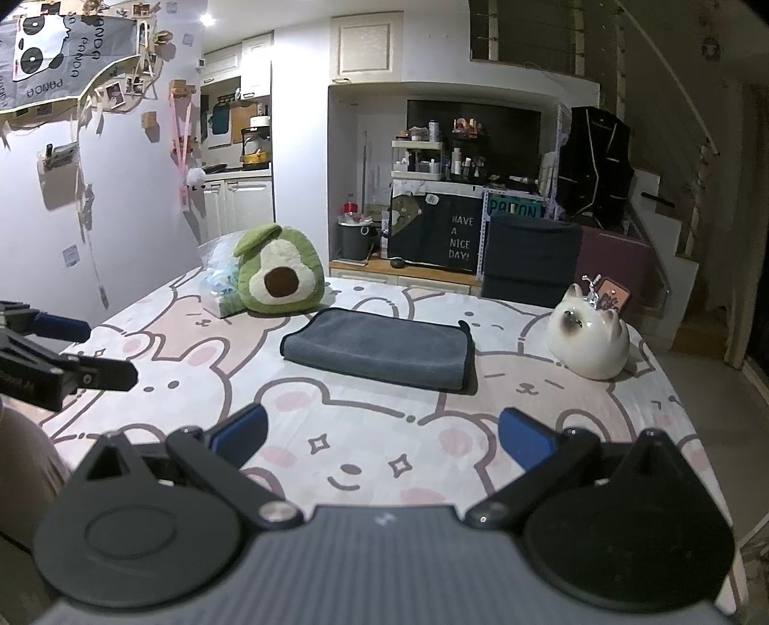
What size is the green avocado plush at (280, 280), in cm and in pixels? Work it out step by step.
Actual span ~ 18.6 cm
Edge pixels: (272, 223), (285, 313)
Apparent span = sqrt((285 - 272)**2 + (313 - 223)**2) = 91 px
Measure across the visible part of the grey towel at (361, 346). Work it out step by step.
Actual span ~ 30.8 cm
Edge pixels: (284, 338), (473, 358)
Apparent span = sqrt((473 - 284)**2 + (358 - 338)**2) = 190 px
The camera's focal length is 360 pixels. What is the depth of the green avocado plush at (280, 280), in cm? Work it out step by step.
Distance = focal length * actual span / apparent span = 360 * 18.6 / 91 = 73.6 cm
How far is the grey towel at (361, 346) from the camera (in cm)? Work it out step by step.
Distance = focal length * actual span / apparent span = 360 * 30.8 / 190 = 58.4 cm
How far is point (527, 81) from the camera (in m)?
1.579
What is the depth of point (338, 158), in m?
2.300
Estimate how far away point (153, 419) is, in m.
0.422
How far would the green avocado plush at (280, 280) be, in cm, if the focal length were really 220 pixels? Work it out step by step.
Distance = focal length * actual span / apparent span = 220 * 18.6 / 91 = 45.0 cm
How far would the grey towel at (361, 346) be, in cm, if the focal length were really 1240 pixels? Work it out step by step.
Distance = focal length * actual span / apparent span = 1240 * 30.8 / 190 = 201.0 cm
